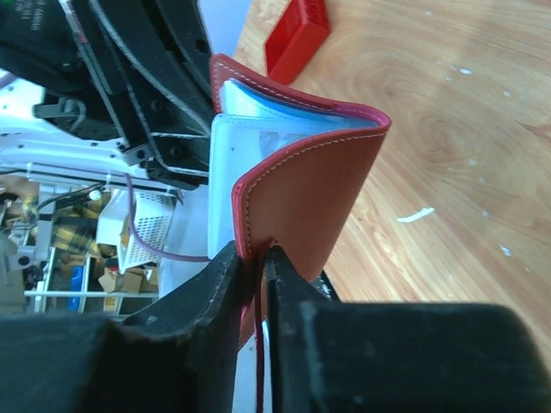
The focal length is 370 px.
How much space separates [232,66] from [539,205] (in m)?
0.181

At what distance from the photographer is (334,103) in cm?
14.2

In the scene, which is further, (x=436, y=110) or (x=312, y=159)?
(x=436, y=110)

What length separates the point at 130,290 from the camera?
423.4 centimetres

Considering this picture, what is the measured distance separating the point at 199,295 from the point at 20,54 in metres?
0.241

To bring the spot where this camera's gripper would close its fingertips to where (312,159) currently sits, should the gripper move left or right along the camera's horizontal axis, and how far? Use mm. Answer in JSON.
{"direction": "right", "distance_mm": 21}

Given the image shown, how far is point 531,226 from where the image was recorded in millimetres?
206

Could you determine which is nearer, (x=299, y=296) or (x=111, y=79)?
(x=299, y=296)

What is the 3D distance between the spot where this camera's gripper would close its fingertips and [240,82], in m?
0.069

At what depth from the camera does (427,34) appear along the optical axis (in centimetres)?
28.9

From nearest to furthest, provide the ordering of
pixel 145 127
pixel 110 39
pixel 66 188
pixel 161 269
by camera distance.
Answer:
pixel 110 39
pixel 145 127
pixel 66 188
pixel 161 269

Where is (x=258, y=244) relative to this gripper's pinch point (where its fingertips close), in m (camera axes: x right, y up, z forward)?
(0.003, 0.004, -0.022)

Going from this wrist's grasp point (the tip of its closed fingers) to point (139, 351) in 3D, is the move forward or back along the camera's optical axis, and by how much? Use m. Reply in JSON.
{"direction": "back", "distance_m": 0.106}

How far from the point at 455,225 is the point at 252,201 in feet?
0.605

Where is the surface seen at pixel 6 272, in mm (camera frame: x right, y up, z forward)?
(-588, -144, 790)

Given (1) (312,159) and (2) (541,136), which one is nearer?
(1) (312,159)

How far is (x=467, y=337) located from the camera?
0.032m

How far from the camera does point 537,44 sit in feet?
0.705

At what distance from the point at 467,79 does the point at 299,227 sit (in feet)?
0.632

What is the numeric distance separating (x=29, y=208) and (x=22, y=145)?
0.473 m

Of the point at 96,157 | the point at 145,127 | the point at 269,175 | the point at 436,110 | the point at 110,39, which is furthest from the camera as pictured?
the point at 96,157

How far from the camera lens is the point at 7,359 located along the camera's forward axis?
0.031 meters

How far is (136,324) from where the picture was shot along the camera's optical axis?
7.2 centimetres

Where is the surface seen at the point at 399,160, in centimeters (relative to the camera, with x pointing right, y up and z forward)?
(10.1, 3.7, 30.0)

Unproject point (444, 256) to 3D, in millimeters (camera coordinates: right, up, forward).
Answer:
(115, -34, 253)

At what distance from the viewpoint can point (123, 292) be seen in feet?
13.720

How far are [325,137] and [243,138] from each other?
3.3cm
